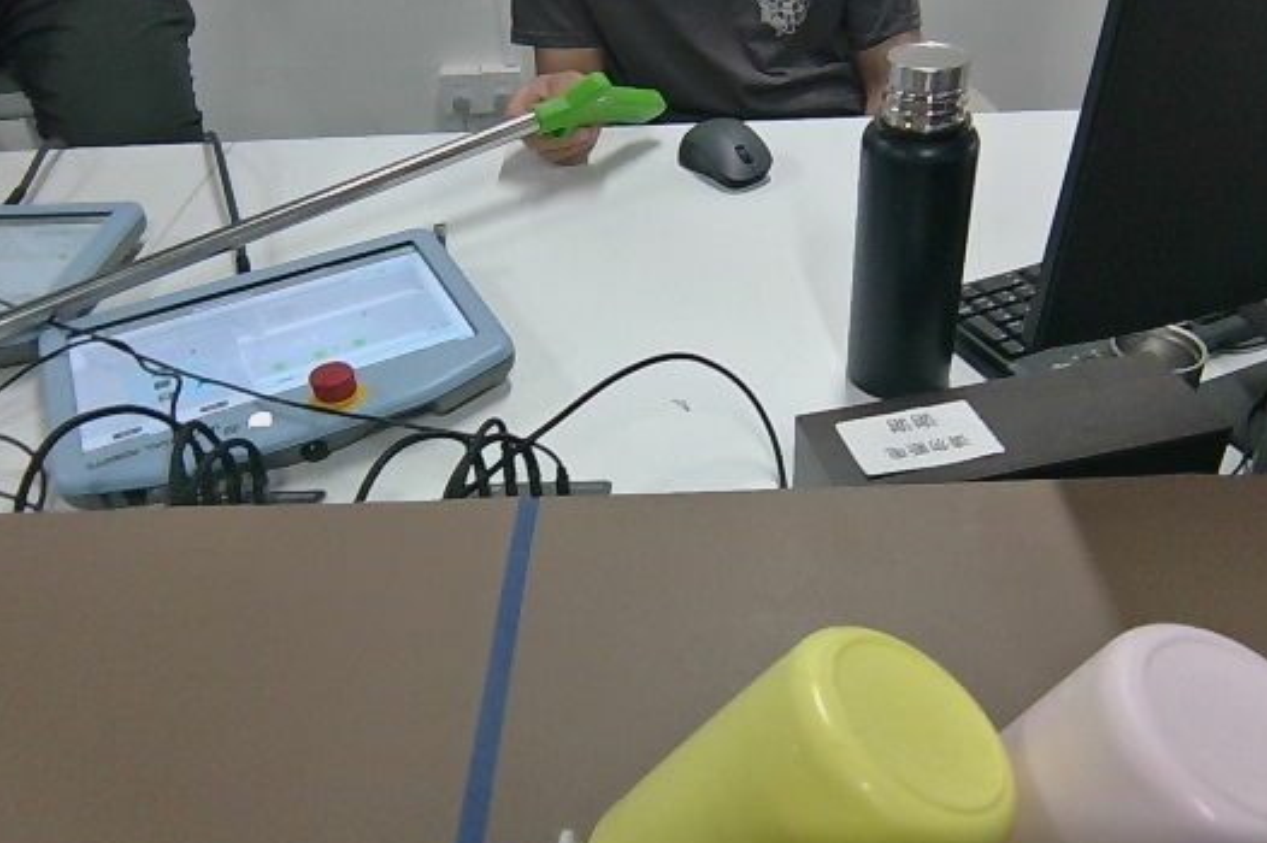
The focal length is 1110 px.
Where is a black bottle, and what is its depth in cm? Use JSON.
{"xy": [918, 145], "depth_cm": 65.1}
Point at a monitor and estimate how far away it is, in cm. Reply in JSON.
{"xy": [1260, 145], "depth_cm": 51.7}
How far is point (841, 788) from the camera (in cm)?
22.1
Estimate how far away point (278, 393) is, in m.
0.728
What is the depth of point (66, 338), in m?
0.796
